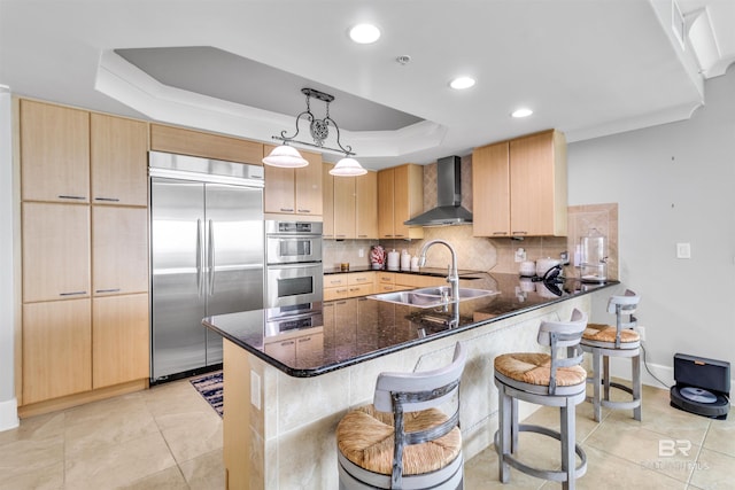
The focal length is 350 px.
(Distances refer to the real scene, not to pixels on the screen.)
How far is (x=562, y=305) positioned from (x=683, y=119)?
182 centimetres

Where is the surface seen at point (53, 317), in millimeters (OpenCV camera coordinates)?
(-2327, 536, 2578)

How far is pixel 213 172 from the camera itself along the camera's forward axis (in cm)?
329

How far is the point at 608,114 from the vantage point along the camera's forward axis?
2.90 metres

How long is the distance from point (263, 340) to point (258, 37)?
1.50 metres

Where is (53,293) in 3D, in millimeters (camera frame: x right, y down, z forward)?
(-2327, 357, 2578)

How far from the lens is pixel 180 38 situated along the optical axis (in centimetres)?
180

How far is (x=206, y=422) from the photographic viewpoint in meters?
2.43

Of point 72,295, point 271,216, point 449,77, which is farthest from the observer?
point 271,216

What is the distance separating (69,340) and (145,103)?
194cm

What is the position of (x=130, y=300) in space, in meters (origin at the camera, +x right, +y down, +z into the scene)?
(-1.98, 0.46, 2.91)

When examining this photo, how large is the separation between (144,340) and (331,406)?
7.79 feet

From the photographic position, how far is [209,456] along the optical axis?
2.06 meters

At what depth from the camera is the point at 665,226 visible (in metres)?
2.93

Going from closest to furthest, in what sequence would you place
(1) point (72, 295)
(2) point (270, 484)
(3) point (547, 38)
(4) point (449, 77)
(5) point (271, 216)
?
(2) point (270, 484) → (3) point (547, 38) → (4) point (449, 77) → (1) point (72, 295) → (5) point (271, 216)

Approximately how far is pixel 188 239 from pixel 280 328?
7.01ft

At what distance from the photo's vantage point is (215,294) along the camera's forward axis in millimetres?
3307

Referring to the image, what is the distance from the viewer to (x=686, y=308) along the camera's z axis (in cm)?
284

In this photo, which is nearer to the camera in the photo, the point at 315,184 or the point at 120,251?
the point at 120,251

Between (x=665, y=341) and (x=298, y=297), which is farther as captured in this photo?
(x=298, y=297)

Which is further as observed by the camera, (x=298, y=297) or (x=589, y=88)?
(x=298, y=297)

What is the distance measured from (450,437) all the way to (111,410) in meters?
2.73

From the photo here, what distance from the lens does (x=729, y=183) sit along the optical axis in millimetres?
2641
